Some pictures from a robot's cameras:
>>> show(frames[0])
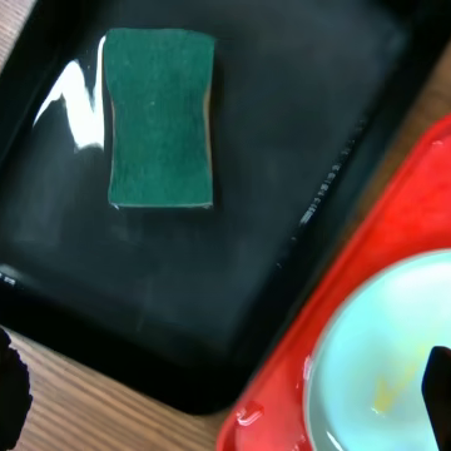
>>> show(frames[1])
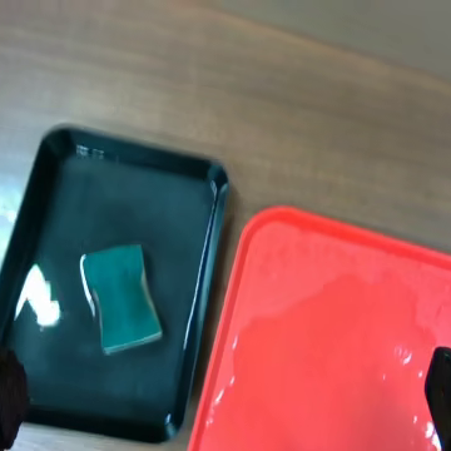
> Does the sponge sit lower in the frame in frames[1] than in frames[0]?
Yes.
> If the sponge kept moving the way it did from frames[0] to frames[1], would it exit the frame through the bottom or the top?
The bottom.
